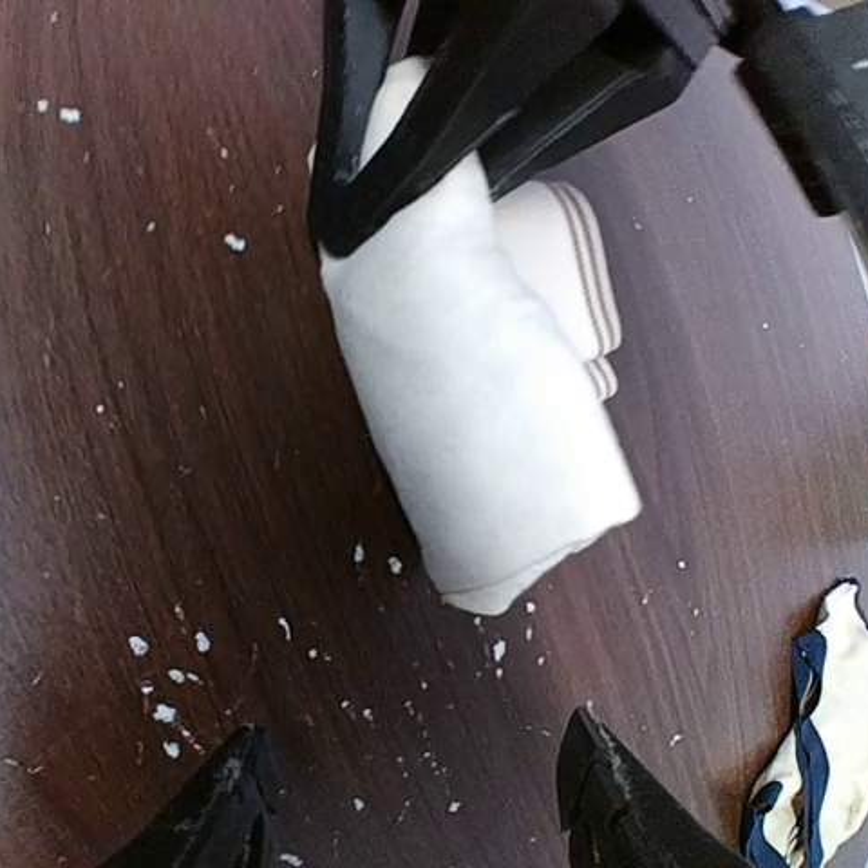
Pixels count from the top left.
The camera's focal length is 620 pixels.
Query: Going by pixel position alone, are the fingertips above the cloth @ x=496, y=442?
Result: no
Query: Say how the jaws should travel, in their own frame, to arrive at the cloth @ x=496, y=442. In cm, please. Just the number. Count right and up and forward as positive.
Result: [1.4, 4.1, 3.7]
